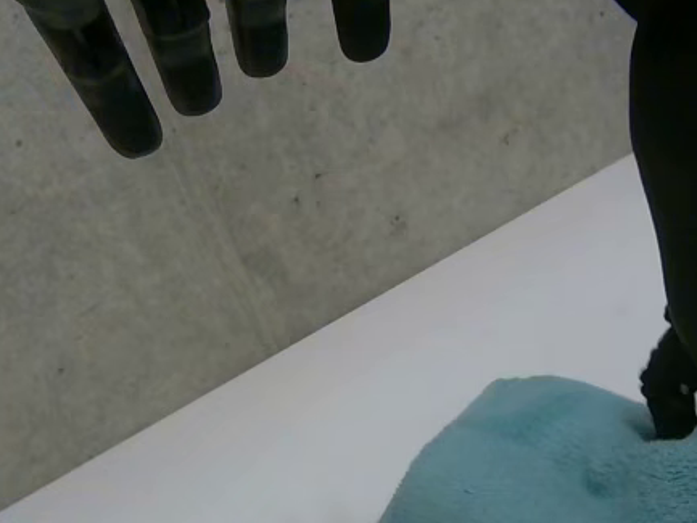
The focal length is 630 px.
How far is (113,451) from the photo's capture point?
0.672 m

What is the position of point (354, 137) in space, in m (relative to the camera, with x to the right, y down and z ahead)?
(0.008, -0.149, 0.777)

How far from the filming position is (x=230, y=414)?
630 mm

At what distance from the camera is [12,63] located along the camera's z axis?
2.058 ft

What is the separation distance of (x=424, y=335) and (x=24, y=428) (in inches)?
16.43

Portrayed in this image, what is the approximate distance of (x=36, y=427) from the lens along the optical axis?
0.654 m

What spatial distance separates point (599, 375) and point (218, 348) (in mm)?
443

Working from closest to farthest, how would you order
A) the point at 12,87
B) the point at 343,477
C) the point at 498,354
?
1. the point at 343,477
2. the point at 498,354
3. the point at 12,87

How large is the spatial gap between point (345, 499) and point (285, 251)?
387 mm

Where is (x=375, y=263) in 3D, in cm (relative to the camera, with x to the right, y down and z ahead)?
(3.5, 0.3, 80.0)

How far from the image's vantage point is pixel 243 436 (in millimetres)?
569

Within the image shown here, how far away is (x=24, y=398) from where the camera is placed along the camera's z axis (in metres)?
0.648

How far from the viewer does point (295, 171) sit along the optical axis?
0.749 metres

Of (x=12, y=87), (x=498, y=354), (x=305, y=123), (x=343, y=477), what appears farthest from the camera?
(x=305, y=123)

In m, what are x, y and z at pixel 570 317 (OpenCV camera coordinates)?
(0.187, 0.048, 0.520)

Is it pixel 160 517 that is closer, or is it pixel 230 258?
pixel 160 517

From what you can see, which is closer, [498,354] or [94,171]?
[498,354]

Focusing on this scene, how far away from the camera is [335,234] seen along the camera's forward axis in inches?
30.53

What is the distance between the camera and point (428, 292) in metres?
0.734

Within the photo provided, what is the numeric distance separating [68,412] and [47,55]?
360 millimetres

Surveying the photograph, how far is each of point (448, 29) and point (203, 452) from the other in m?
0.592

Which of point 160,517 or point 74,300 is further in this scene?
point 74,300

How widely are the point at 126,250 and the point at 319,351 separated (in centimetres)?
23.1
